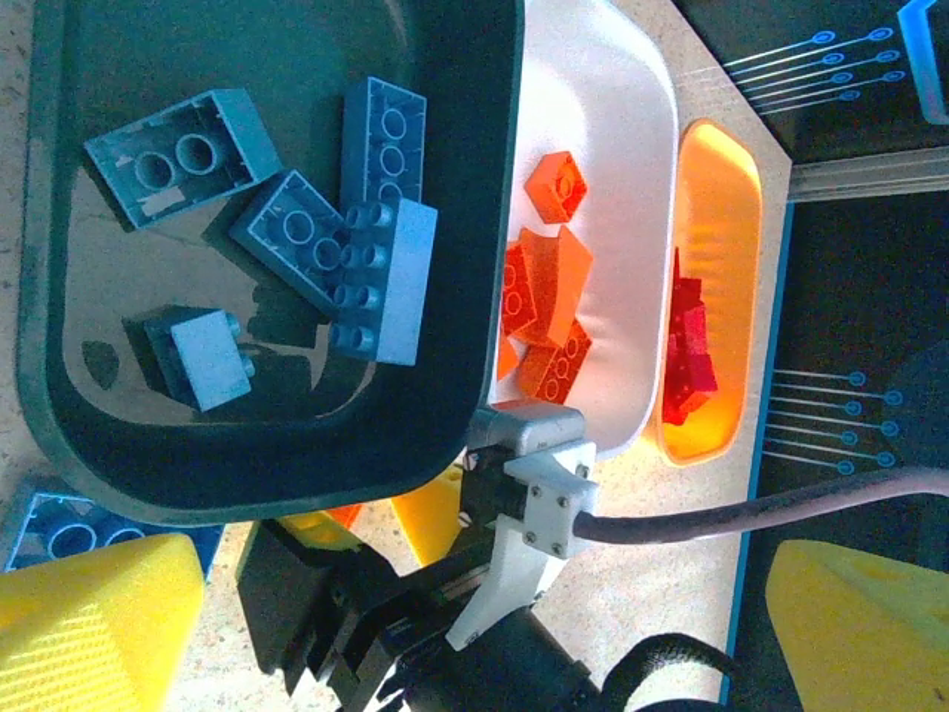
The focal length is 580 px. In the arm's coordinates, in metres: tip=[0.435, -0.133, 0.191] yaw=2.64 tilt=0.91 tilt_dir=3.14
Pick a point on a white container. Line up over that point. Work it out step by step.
White container: at (598, 100)
Where the gripper would land: (135, 423)
Error right in the picture ≈ 0.268 m
Error up in the picture ≈ 0.173 m
Picture right, in the arm's axes = (cos(yaw), sin(yaw)) = (cos(2.64), sin(2.64)) = (-0.877, 0.481)
Picture up, in the arm's axes = (-sin(yaw), cos(yaw)) = (-0.481, -0.877)
Move = error right · picture right + error up · picture up = 0.268 · (-0.877, 0.481) + 0.173 · (-0.481, -0.877) = (-0.318, -0.023) m
New position = tip + move = (0.435, -0.133) + (-0.318, -0.023) = (0.117, -0.156) m
Distance to move = √((-0.318)² + (-0.023)²) = 0.319 m
Lined up before the move (within 0.02 m)? 0.319 ≥ 0.02, so no
